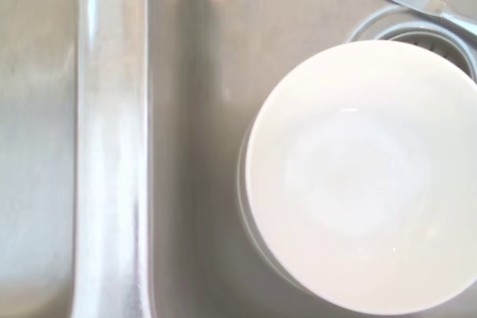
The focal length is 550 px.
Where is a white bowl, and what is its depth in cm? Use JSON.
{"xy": [375, 162], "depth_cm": 34.3}
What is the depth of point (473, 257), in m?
0.312
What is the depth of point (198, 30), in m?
0.417
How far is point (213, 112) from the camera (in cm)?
41.4
